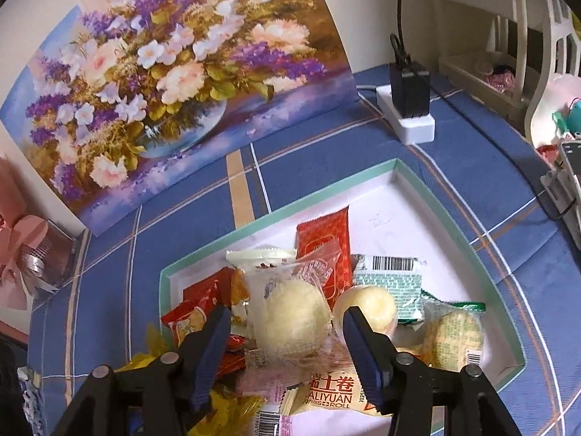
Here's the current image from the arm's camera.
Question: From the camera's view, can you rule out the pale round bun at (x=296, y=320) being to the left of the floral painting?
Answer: yes

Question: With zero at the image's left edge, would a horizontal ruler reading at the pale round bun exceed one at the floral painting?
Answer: yes

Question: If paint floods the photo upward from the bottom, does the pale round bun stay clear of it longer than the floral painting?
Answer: no

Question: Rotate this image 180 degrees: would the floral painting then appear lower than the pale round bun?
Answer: yes

